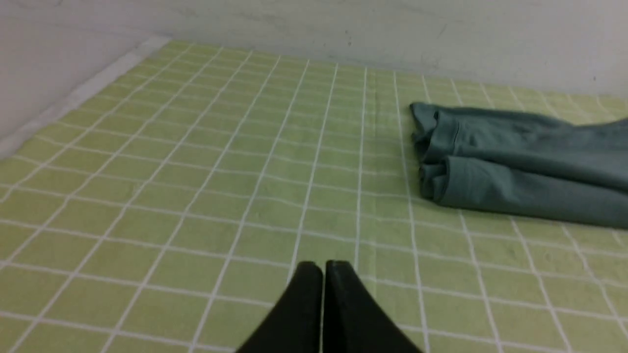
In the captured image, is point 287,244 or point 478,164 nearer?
point 287,244

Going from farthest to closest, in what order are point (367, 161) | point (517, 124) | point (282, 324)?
point (517, 124)
point (367, 161)
point (282, 324)

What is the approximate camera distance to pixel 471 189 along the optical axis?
410 mm

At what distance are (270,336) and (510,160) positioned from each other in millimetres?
417

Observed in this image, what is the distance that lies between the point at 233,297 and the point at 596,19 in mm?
711

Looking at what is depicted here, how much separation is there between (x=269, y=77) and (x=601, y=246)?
468mm

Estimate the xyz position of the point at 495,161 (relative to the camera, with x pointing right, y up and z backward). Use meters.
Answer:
(0.180, 0.021, -0.446)

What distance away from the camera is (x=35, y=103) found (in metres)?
0.507

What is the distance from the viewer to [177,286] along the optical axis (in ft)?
1.003

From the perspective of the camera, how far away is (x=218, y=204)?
0.386 m

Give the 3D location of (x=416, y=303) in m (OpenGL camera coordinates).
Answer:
(0.071, -0.087, -0.318)

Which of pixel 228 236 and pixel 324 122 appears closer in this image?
pixel 228 236

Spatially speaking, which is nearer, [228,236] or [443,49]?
[228,236]

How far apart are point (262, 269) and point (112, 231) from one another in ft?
0.398

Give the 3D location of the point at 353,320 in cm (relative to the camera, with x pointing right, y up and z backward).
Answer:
(0.7, -2.6, -8.4)

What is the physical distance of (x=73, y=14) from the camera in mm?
760

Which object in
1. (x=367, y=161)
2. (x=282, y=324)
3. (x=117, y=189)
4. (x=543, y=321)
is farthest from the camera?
(x=367, y=161)

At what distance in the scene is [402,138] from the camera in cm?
53.8

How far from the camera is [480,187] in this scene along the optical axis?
1.347 ft

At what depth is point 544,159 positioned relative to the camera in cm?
43.7

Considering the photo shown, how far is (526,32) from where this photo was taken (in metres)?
0.714

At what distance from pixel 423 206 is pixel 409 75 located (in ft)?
1.262

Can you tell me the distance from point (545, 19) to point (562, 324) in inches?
21.89
